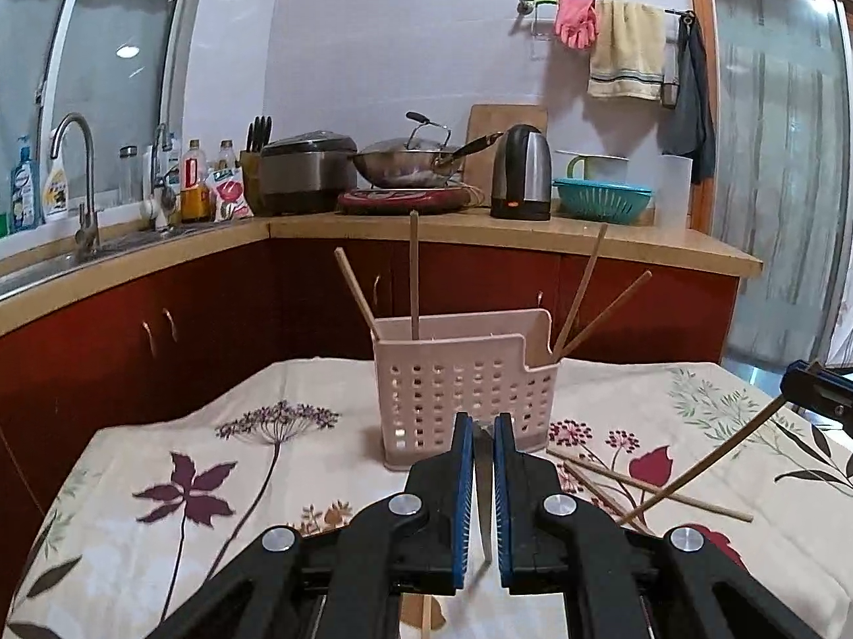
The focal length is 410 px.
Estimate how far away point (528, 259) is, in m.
0.781
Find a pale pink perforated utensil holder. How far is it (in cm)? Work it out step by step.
Location: (485, 362)
Endpoints: (378, 395), (556, 377)
Size in pixels = √((556 - 378)² + (395 - 377)²) = 179 px
Physical size ≈ 17.7 cm
Distance = focal length × physical size / size in pixels = 410 × 17.7 / 179 = 40.5 cm
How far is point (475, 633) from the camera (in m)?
0.227
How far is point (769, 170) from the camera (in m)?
1.243
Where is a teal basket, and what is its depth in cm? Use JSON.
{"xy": [587, 199], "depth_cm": 99.7}
